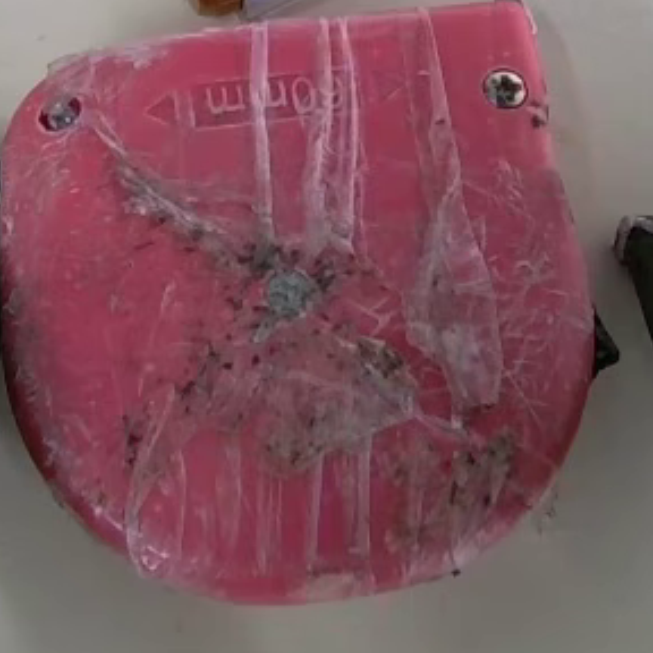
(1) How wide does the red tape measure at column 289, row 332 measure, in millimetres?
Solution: Roughly 56 mm.
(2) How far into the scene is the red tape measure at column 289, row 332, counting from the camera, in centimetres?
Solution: Its depth is about 8.3 cm.
